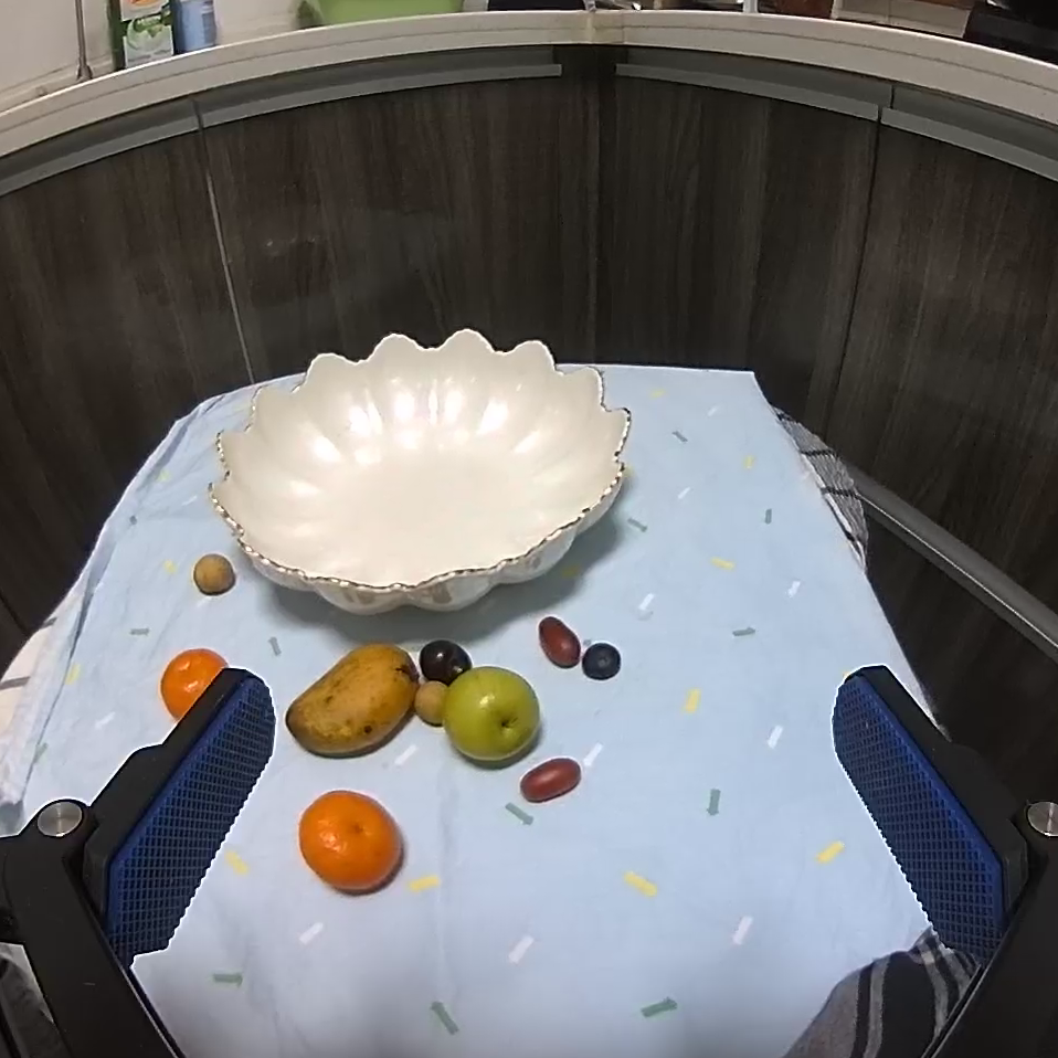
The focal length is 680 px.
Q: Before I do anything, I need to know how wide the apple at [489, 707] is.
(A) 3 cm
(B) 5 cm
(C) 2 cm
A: B
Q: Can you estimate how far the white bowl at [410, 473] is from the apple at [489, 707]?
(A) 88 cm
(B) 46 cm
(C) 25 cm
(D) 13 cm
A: C
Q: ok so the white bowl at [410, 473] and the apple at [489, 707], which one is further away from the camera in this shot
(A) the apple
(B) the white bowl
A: B
